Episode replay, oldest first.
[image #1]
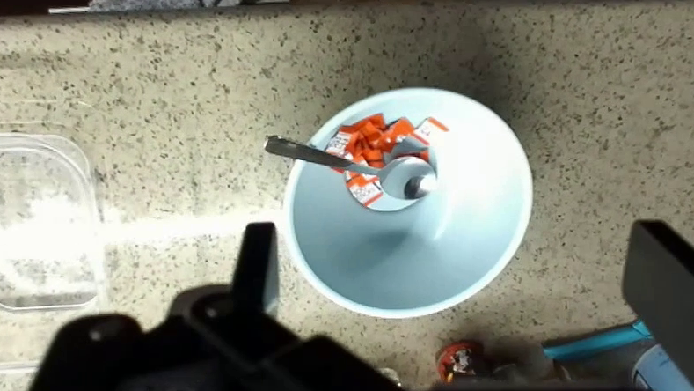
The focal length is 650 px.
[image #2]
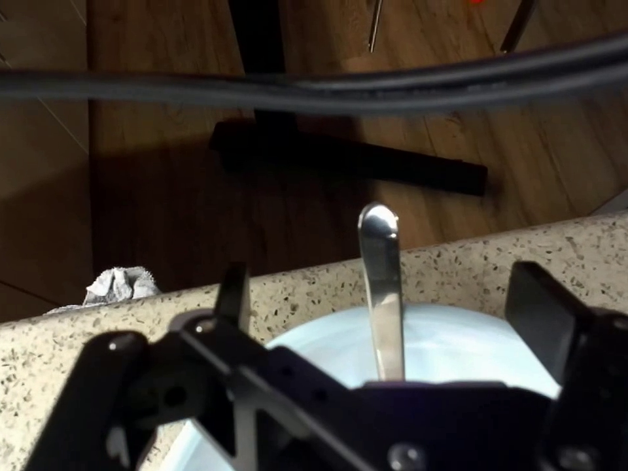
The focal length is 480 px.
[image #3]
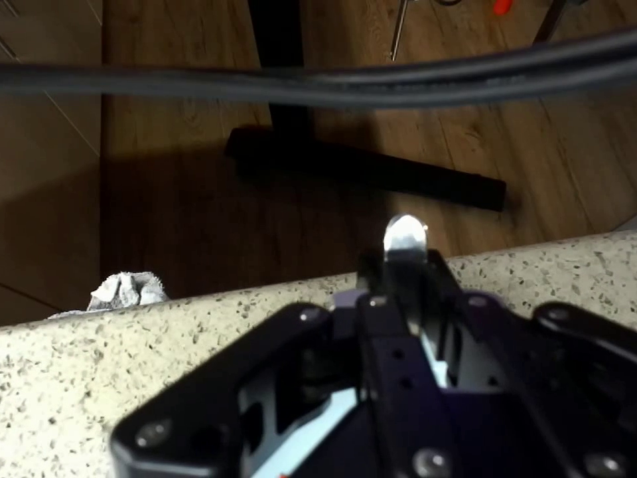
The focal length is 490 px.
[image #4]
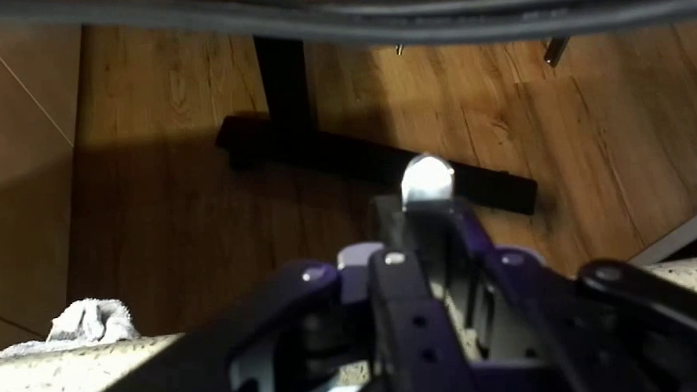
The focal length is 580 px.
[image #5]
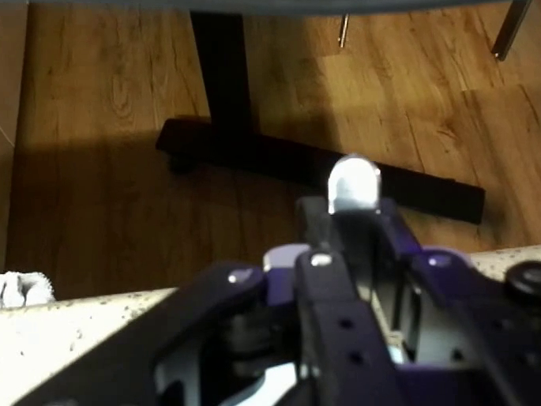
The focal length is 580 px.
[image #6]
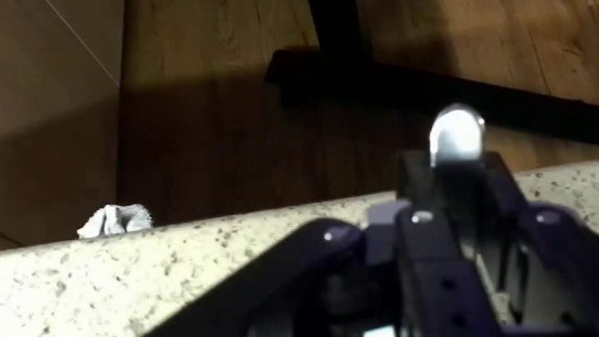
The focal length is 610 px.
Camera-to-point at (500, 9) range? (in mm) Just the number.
1278
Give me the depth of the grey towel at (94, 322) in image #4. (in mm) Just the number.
354
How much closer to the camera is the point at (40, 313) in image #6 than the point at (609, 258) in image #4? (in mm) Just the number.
899
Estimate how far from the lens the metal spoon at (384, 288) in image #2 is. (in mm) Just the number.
167
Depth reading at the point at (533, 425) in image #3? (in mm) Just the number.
82
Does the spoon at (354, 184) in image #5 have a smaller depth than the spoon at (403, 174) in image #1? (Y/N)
Y
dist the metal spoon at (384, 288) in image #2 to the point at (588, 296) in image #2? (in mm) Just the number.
148
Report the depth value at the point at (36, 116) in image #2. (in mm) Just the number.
904
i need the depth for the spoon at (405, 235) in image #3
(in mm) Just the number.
162
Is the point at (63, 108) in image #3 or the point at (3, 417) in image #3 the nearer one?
point at (3, 417) in image #3
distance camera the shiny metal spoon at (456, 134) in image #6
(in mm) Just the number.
154
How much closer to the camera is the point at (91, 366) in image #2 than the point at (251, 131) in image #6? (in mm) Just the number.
1155
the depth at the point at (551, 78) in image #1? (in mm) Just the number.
526
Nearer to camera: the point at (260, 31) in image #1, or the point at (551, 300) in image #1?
point at (260, 31) in image #1
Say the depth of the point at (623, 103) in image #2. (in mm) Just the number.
1266
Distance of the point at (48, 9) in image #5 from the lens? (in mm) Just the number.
1455
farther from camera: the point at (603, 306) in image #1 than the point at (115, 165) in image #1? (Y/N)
Y
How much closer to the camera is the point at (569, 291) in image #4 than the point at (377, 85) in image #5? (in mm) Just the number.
1226
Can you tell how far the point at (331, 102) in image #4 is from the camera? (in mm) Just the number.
1329
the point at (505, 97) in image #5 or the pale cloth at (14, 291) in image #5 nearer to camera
pale cloth at (14, 291) in image #5
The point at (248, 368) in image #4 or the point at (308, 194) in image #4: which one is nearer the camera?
point at (248, 368) in image #4
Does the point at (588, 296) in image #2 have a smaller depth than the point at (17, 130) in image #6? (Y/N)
Y
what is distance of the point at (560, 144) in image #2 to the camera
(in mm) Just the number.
1231
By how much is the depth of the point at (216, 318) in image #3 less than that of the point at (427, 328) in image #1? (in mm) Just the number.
367
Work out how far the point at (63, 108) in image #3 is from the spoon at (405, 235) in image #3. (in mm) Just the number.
1027
